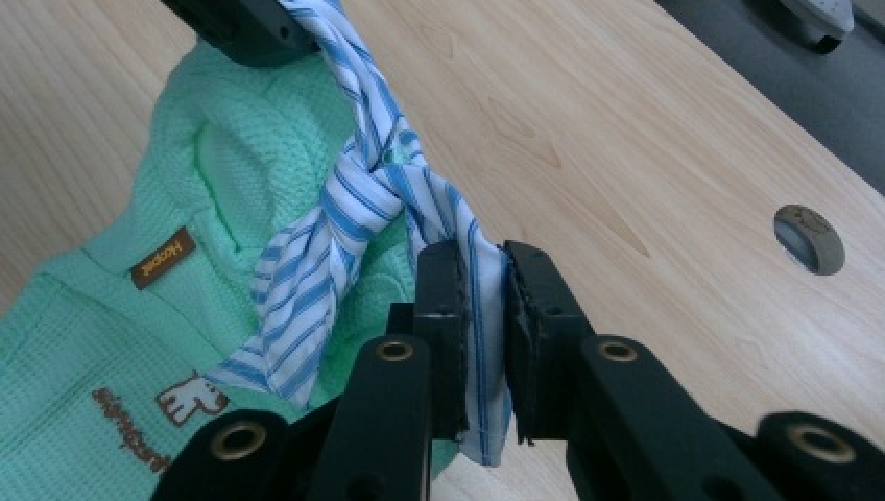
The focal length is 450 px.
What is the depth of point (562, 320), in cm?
7.2
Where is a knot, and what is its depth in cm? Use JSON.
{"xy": [366, 174], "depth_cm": 9.7}
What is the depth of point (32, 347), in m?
0.17
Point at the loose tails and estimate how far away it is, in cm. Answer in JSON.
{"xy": [303, 303], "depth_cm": 9.9}
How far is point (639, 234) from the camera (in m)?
0.26
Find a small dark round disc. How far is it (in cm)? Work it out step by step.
Location: (808, 239)
Opposite edges: (780, 209), (840, 269)
Size in pixels = sqrt((840 - 780)^2 + (269 - 209)^2) = 85 px
Physical size ≈ 4.9 cm
Distance = focal length * physical size / size in pixels = 450 * 4.9 / 85 = 25.9 cm
